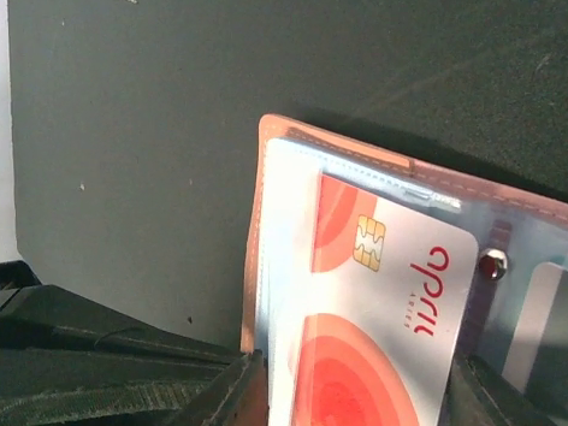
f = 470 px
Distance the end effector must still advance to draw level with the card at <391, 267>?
1.6cm.
